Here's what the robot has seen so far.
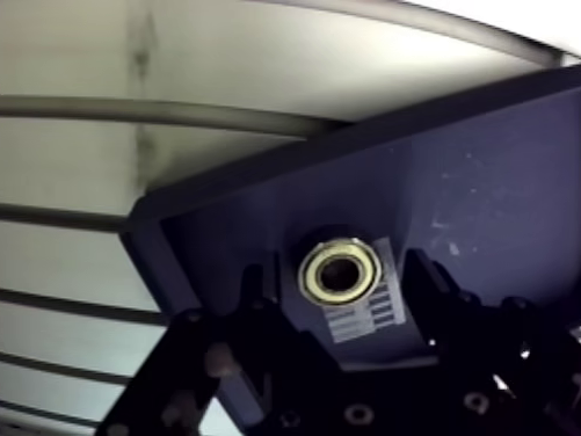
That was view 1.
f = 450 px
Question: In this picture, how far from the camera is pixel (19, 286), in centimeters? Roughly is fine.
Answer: Depth: 19cm.

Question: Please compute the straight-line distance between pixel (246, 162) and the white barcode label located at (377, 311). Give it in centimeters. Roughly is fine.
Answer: 9cm or so.

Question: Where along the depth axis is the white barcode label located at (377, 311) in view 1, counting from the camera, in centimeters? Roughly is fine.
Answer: The depth is 20cm.

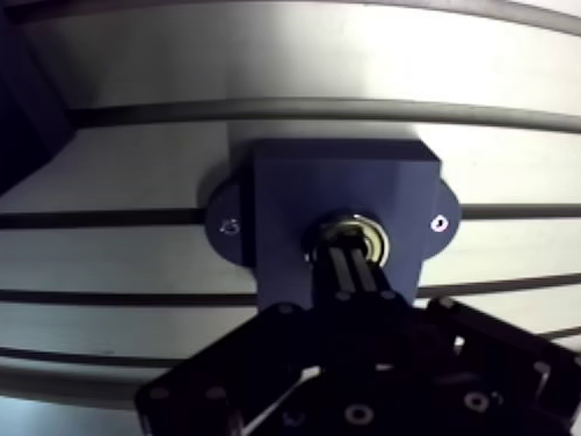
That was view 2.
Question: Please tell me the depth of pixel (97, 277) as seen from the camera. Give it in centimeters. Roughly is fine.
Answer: Its depth is about 21cm.

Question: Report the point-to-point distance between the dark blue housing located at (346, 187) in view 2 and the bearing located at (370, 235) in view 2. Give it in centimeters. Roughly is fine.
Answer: I'd say 2cm.

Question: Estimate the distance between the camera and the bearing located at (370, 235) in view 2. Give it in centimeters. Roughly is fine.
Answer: Close to 18cm.

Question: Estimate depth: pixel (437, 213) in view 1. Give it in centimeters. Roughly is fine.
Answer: 18cm, roughly.

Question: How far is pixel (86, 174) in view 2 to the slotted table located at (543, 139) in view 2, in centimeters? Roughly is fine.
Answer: 22cm

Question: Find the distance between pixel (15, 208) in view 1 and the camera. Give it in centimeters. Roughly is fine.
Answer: Somewhere near 18cm.

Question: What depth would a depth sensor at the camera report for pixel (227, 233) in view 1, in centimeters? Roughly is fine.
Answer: About 18cm.

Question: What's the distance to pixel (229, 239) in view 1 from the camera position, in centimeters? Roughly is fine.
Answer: Approximately 18cm.

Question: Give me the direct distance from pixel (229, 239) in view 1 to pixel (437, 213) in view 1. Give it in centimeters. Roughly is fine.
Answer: Around 9cm.

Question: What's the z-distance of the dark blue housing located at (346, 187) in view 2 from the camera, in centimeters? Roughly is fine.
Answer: Somewhere near 17cm.

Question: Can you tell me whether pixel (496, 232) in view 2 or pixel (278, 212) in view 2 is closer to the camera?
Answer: It looks like pixel (278, 212) in view 2 is nearer.

